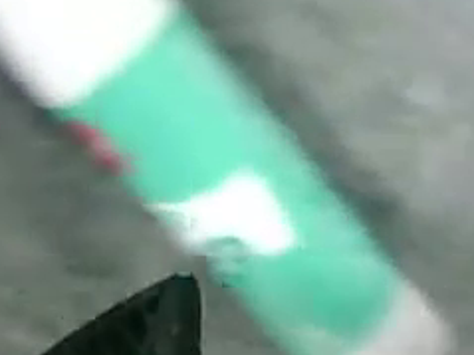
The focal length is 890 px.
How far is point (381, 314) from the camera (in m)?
0.12
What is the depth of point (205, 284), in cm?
13.7
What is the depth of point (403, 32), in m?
0.12
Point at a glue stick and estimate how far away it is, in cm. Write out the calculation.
Position in the image: (195, 151)
Edge pixels: (144, 205), (264, 103)
Size in pixels = sqrt((264 - 144)^2 + (205 - 103)^2) = 157 px
Physical size ≈ 2.0 cm
Depth = focal length * physical size / size in pixels = 890 * 2.0 / 157 = 11.3 cm
